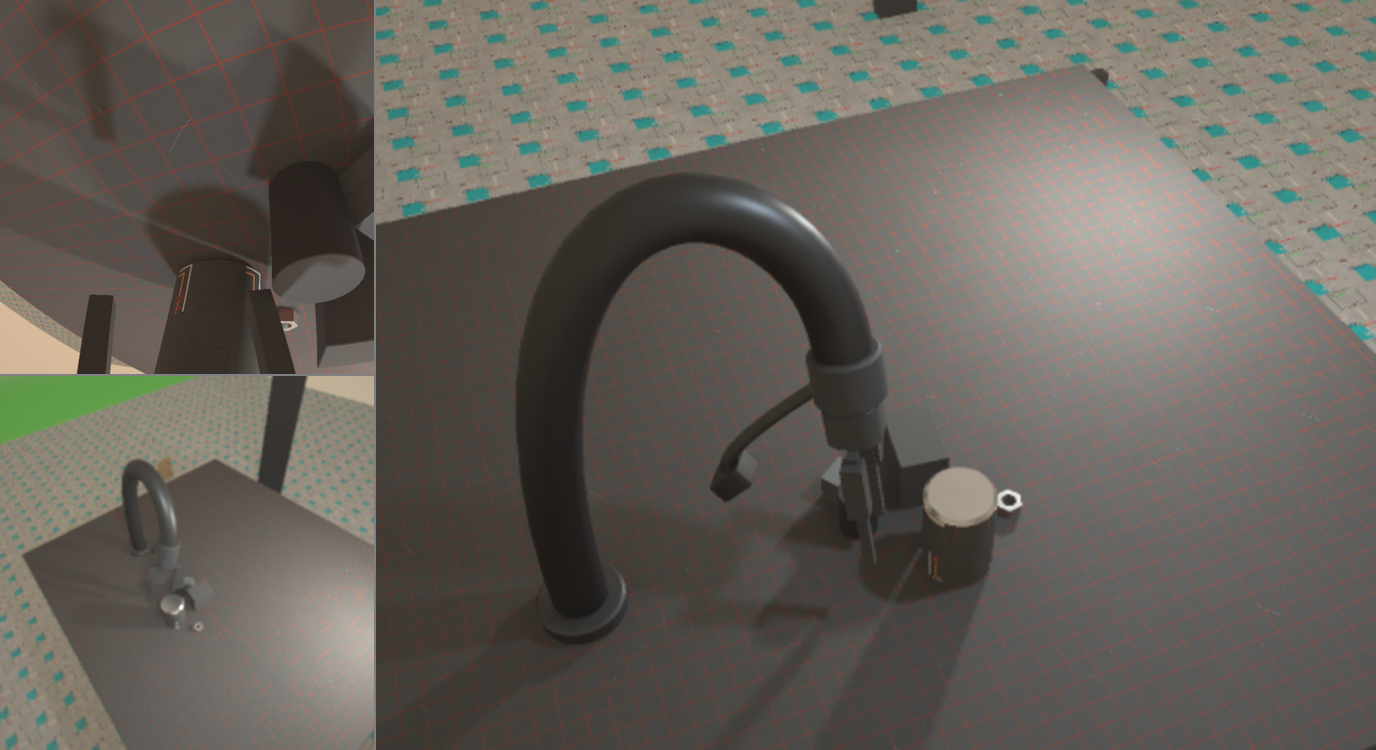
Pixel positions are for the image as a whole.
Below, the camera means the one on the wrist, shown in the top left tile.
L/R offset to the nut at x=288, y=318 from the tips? right 11.0cm
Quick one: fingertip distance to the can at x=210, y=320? about 5.1cm
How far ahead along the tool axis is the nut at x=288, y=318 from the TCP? about 4.4cm
